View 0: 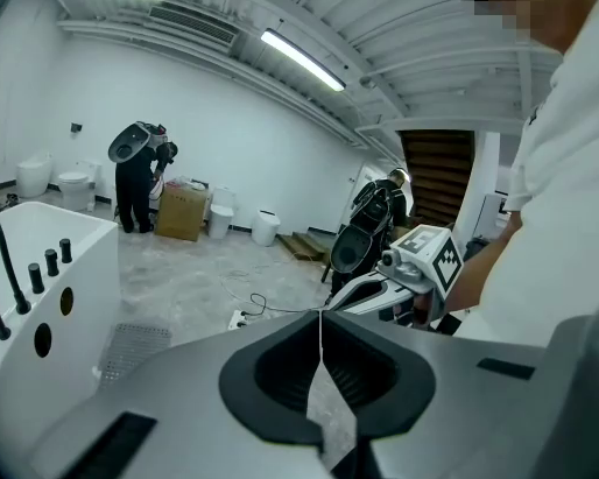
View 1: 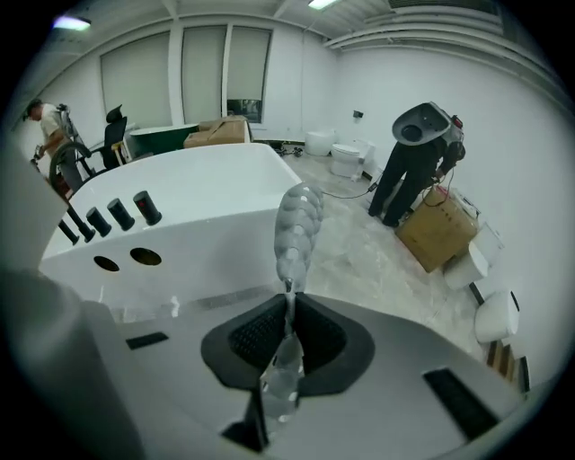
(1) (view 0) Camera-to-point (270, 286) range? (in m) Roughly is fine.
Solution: It's roughly 1.9 m from the lens.
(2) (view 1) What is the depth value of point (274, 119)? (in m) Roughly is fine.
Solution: About 2.5 m from the camera.
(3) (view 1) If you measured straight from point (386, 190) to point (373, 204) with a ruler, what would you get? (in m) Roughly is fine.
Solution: I'd say 0.2 m.
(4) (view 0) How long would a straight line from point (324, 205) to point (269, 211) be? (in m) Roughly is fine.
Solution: About 1.3 m apart.
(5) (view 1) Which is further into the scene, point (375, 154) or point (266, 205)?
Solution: Point (375, 154) is the more distant one.
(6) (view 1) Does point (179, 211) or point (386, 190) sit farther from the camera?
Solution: Probably point (386, 190).
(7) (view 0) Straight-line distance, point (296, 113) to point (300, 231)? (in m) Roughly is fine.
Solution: The distance is about 2.4 m.
